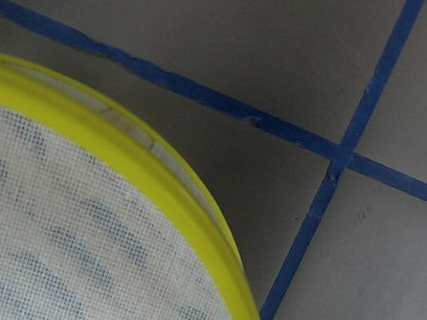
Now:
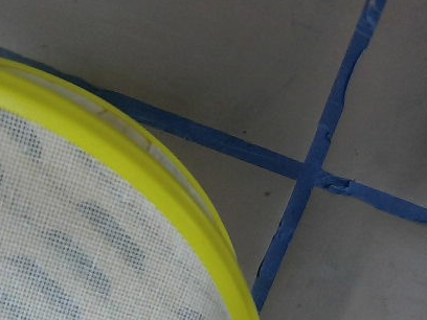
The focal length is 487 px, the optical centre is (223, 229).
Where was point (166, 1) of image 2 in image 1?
out of view
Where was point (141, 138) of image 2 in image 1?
moved
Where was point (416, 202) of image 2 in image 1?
[62, 21]
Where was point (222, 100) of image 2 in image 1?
out of view
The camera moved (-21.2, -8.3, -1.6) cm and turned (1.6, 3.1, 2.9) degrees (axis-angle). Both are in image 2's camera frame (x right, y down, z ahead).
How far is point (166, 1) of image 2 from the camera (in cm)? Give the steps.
Match in image 1: out of view, so can't triangulate
Depth ≈ 23.2 cm
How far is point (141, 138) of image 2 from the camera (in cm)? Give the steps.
Match in image 1: it moved, so can't triangulate
Depth ≈ 13.9 cm
